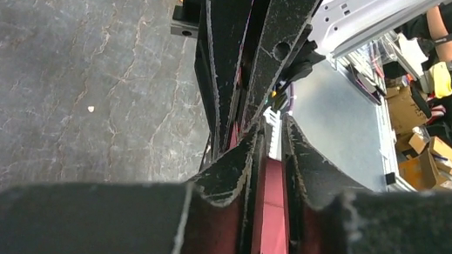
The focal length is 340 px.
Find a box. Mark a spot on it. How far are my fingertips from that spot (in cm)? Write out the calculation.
Where the fingertips would meet: at (271, 122), depth ≈ 14.9 cm
Box: at (406, 116), depth ≈ 289.1 cm
Forward = object depth - fingertip depth = 289.1 - 14.9 = 274.2 cm
Right of the fingertips ≈ 109.7 cm
Down from the fingertips ≈ 30.3 cm
Straight-line distance = √(forward² + right² + down²) = √(274.2² + 109.7² + 30.3²) = 296.9 cm
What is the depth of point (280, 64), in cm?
16.2
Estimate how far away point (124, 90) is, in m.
0.406
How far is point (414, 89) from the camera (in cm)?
287.6
